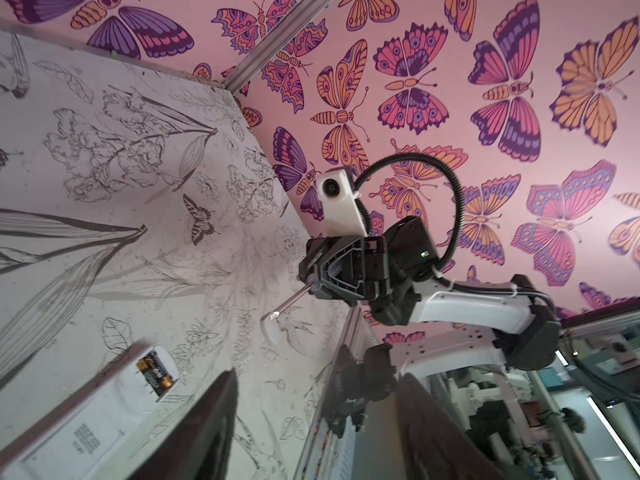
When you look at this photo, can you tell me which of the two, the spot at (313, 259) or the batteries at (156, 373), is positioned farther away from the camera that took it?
The batteries at (156, 373).

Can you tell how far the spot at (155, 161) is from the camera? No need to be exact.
Roughly 446 millimetres.

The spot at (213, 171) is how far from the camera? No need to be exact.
Roughly 560 millimetres.

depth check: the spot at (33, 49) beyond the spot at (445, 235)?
No.

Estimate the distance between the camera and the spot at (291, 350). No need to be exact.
Roughly 544 millimetres.

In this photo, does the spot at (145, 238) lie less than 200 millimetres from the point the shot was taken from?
No.

